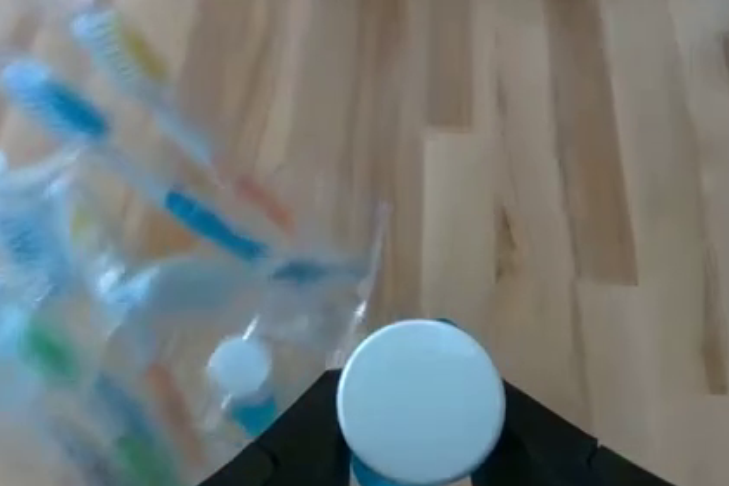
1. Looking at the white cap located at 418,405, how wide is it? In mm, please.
23 millimetres
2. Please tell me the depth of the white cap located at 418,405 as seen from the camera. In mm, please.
75 millimetres
